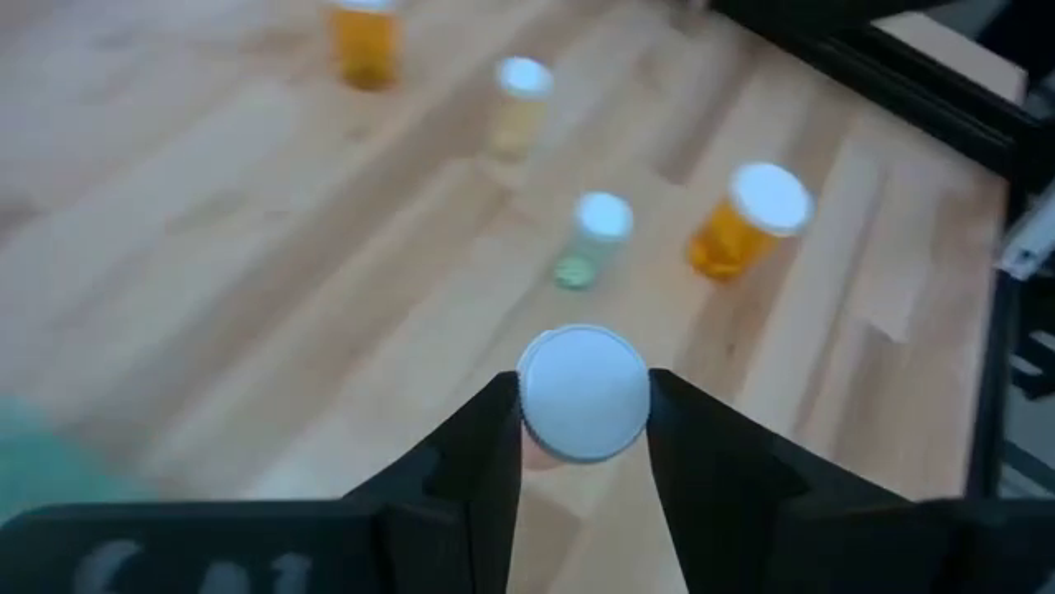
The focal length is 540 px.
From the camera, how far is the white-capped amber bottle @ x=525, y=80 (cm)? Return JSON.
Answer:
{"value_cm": 30.0}
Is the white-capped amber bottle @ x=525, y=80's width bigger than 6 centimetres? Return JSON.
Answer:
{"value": false}
